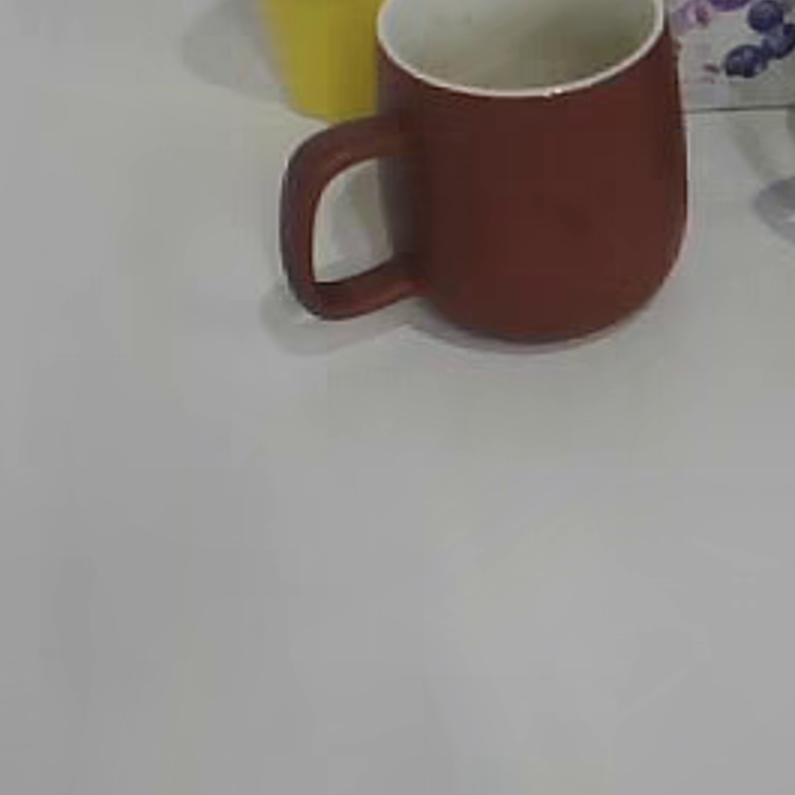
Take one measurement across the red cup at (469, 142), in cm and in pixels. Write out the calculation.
Physical span ~ 10.4 cm
Edge pixels: (301, 142), (685, 142)
Span in the image = 685 - 301 = 384 px
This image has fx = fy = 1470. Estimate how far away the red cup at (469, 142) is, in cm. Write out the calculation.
Depth = focal length * physical span / span in the image = 1470 * 10.4 / 384 = 39.8 cm
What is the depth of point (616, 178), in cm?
39.3
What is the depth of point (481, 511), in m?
0.39
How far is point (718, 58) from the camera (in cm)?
48.9
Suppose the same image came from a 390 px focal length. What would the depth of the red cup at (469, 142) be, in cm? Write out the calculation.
Depth = focal length * physical span / span in the image = 390 * 10.4 / 384 = 10.6 cm
